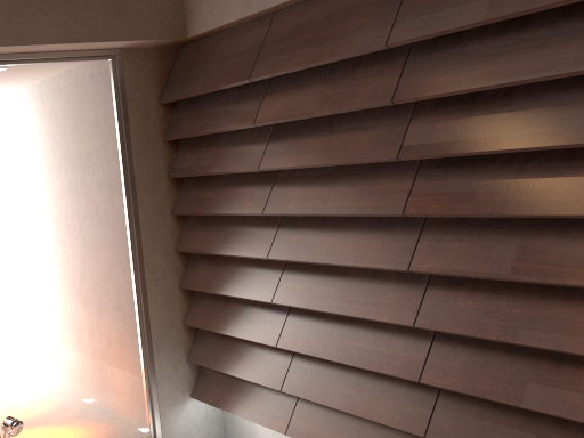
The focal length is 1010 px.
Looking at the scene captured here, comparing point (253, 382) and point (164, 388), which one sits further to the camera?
point (164, 388)

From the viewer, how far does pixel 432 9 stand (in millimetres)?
3240

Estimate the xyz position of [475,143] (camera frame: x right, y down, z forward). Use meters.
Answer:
(0.55, -0.23, 3.10)

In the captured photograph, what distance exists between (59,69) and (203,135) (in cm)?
78

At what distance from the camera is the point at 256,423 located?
497 cm

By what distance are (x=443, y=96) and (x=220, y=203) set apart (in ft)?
5.59

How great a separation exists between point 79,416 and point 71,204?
1042 mm

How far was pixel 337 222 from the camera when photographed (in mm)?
3945

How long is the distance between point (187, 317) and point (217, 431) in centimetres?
63

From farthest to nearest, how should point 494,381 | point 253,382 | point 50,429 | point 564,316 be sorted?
point 50,429 → point 253,382 → point 494,381 → point 564,316

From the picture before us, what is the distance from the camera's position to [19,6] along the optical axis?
448 cm

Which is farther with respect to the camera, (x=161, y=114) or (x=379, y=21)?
(x=161, y=114)

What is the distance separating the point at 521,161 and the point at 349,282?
104 centimetres

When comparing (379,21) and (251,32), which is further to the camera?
(251,32)

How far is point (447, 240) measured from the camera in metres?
3.34

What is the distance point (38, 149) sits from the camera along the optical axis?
481 centimetres

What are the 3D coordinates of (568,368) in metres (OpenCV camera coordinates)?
(0.78, 0.43, 2.96)

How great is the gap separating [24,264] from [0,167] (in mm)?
479

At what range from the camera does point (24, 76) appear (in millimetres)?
4778

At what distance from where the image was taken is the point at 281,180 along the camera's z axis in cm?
426

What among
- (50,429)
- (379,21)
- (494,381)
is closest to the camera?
(494,381)

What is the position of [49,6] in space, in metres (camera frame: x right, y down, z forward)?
(-1.11, -0.98, 4.55)

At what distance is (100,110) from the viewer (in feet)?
16.3
